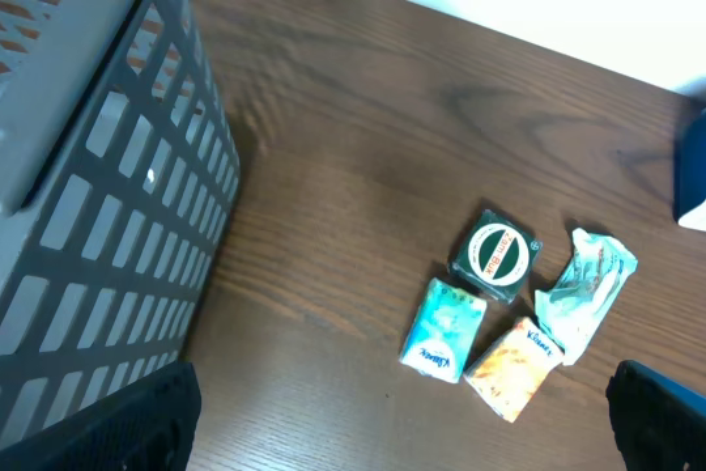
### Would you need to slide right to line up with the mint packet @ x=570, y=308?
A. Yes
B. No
A

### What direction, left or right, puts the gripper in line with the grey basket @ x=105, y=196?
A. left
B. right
A

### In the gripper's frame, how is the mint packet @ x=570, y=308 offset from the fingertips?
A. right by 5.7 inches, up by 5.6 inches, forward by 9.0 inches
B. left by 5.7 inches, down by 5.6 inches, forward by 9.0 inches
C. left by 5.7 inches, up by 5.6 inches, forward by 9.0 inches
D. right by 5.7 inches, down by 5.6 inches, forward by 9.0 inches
D

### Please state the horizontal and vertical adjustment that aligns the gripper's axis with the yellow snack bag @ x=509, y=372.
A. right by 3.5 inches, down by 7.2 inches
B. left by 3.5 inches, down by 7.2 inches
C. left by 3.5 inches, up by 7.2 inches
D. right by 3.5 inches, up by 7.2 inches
A

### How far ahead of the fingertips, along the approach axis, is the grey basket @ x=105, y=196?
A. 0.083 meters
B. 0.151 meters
A

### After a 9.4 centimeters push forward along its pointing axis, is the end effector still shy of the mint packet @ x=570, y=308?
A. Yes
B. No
A

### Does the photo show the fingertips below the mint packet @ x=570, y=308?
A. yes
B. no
A

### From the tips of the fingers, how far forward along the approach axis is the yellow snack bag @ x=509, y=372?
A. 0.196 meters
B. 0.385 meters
A

